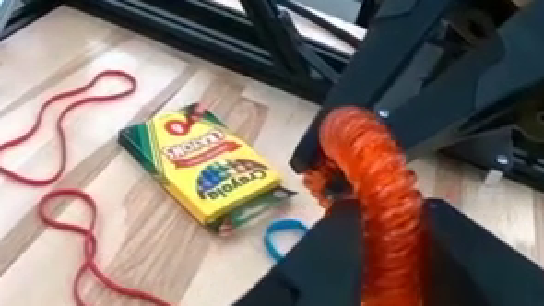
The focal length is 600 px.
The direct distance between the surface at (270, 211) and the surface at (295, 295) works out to 34.8 cm.
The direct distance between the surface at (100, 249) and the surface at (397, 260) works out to 29.5 cm.
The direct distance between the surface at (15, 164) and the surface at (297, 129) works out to 20.8 cm.
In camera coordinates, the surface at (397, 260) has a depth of 9.6 cm.
